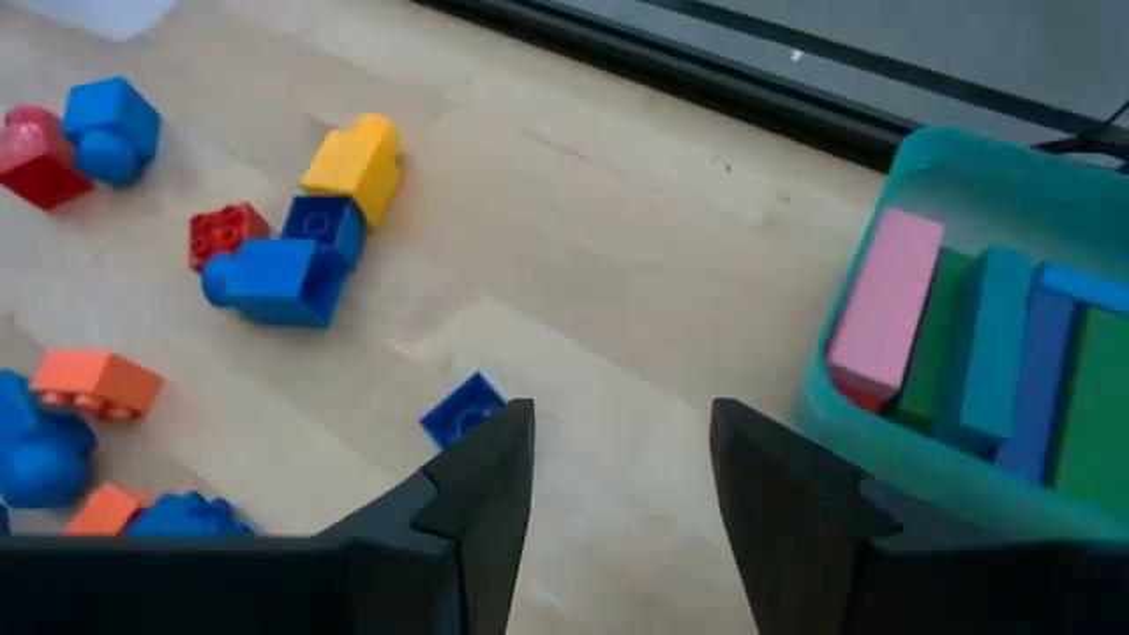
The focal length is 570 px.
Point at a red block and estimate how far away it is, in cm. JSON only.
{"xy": [41, 175], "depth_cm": 32.0}
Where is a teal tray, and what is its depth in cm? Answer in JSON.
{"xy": [1016, 196], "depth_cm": 22.2}
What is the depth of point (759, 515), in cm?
8.3
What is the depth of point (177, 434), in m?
0.26
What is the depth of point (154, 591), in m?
0.04
